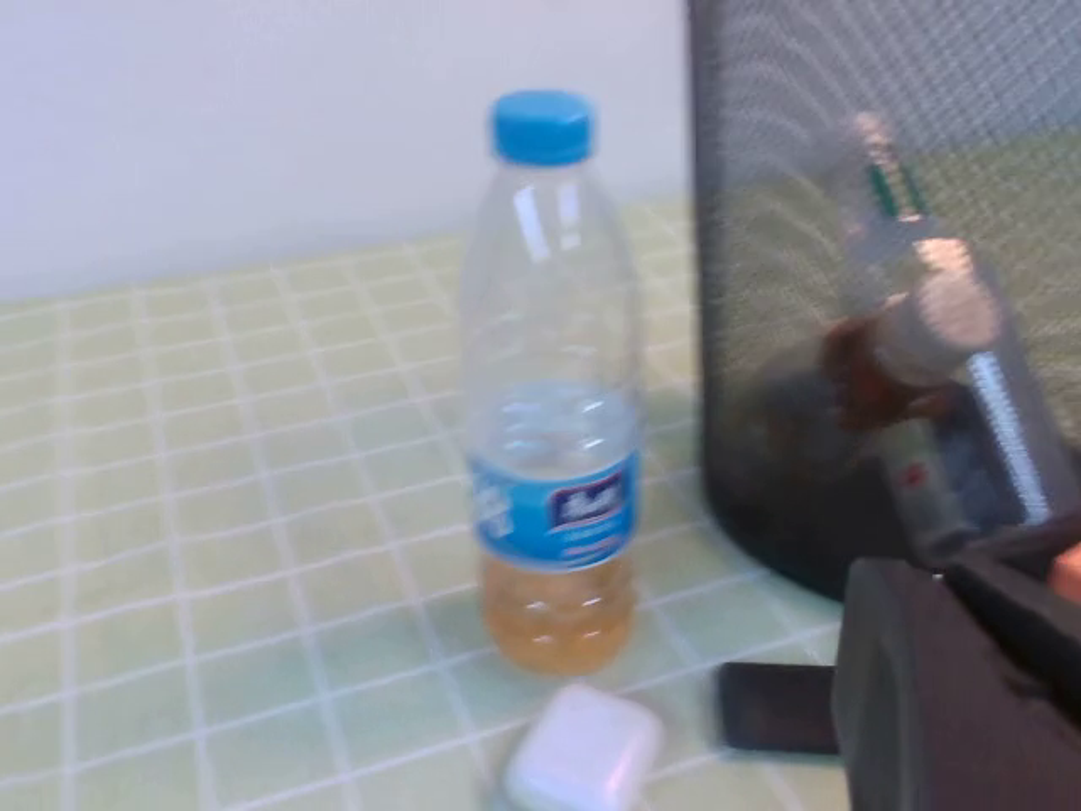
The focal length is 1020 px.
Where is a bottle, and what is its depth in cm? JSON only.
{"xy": [549, 288], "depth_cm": 32.0}
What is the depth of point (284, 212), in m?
0.725
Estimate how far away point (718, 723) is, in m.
0.391
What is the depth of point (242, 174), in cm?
70.0
